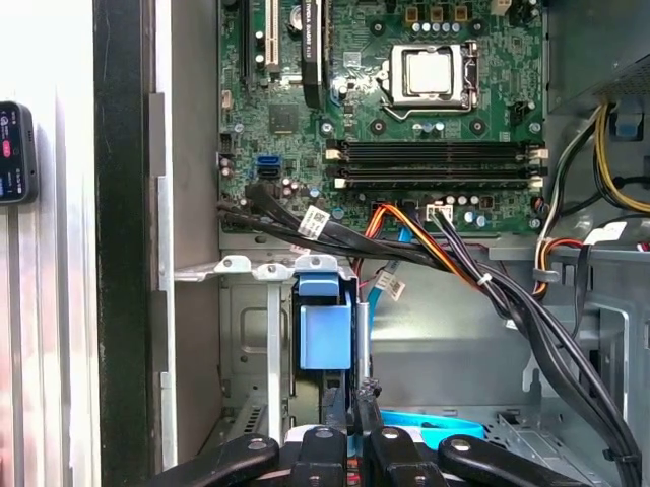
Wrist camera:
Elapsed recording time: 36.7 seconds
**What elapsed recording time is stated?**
The stated elapsed recording time is 36.7 seconds.

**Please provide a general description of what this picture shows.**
The picture shows the inside of an open desktop computer case, with a green circuit board, bundled cables and a blue plastic part, while a black gripper extends in from the bottom edge.

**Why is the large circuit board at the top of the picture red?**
The large circuit board is not red; it is green.

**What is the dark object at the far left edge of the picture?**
It appears to be a phone or similar handheld device with a lit screen.

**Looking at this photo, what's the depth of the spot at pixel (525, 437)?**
11.5 in

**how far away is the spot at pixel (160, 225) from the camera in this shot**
6.1 in

